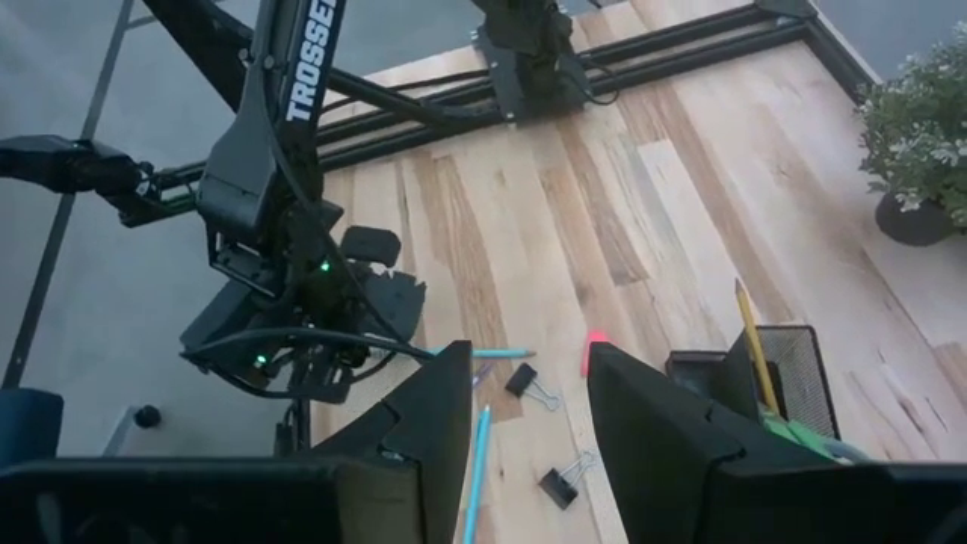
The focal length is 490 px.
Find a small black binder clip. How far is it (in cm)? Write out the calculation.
Pixel: (522, 384)
Opposite edges: (514, 375), (558, 407)
Apparent size = √((558 − 514)² + (407 − 375)²) = 54 px
True size ≈ 5.5 cm
Depth = focal length × true size / apparent size = 490 × 5.5 / 54 = 49.9 cm
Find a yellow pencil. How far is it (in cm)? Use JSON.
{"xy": [753, 340], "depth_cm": 40.1}
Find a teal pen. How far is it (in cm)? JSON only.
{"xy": [485, 414], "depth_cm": 50.7}
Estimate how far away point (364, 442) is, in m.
0.06
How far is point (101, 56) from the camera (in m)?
2.65
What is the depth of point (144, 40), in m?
2.65
